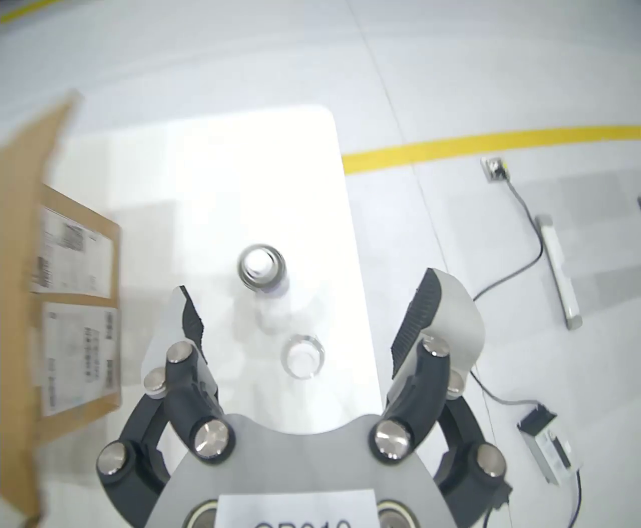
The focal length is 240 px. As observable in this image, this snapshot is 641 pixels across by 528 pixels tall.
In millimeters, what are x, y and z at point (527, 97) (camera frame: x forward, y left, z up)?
(1115, -1091, 842)

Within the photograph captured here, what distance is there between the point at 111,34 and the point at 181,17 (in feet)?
1.223

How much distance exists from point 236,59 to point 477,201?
1.275 m

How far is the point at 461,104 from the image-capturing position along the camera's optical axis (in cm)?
108.1

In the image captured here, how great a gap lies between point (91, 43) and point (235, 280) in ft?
5.798

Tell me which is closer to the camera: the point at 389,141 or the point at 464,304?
the point at 464,304

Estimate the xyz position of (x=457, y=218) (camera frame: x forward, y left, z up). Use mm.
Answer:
(947, -577, 173)

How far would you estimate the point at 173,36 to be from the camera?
111.9 cm

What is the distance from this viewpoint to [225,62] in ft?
3.573

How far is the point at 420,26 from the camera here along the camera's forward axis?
118.6cm

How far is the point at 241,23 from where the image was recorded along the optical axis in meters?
1.144

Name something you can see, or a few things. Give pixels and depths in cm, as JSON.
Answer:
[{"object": "power strip", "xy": [557, 273], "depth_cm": 89.2}]

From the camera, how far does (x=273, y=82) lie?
1.067m

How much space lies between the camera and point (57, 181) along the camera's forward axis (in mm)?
323

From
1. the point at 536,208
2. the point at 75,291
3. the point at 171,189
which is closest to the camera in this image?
the point at 75,291

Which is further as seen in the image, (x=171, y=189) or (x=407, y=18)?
(x=407, y=18)

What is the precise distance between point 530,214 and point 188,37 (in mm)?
1799

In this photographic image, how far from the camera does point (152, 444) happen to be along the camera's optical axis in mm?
71
